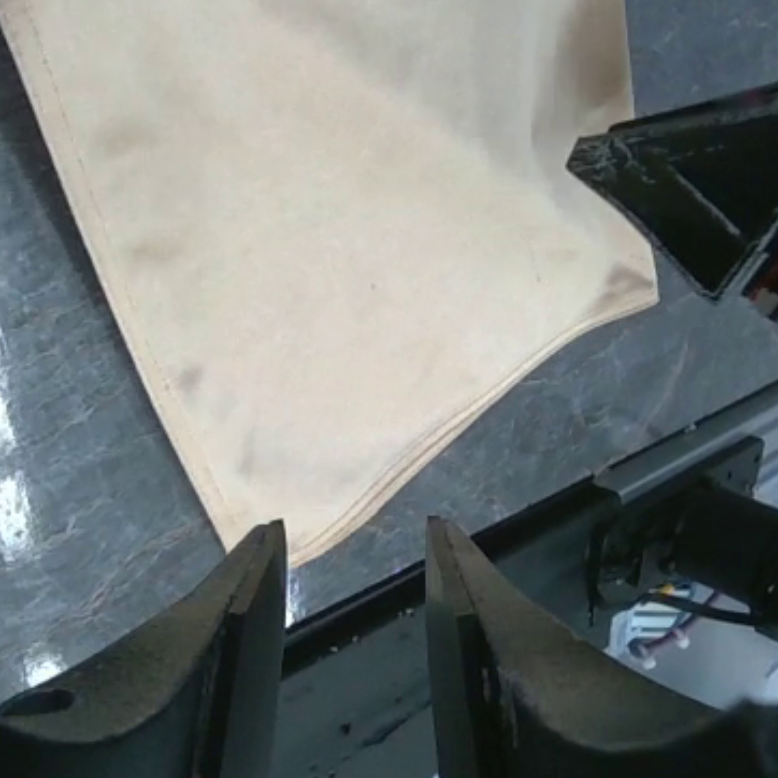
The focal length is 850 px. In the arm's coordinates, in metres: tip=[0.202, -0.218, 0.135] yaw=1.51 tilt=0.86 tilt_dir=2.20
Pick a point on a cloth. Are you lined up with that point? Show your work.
Cloth: pixel (314, 119)
Spot straight below the gripper: (57, 375)
Offset right in the image ≈ 0.093 m
Offset up in the image ≈ 0.067 m
Image right, in the arm's axes = (cos(yaw), sin(yaw)) = (cos(1.51), sin(1.51)) = (0.061, 0.998)
Image up, in the arm's axes = (-sin(yaw), cos(yaw)) = (-0.998, 0.061)
Move = offset right · image right + offset up · image up = 0.093 · (0.061, 0.998) + 0.067 · (-0.998, 0.061) = (-0.061, 0.097) m
New position = tip + move = (0.202, -0.218) + (-0.061, 0.097) = (0.141, -0.121) m
Distance to move = √((-0.061)² + 0.097²) = 0.115 m
Lined up (within 0.02 m)? 0.115 ≥ 0.02, so no
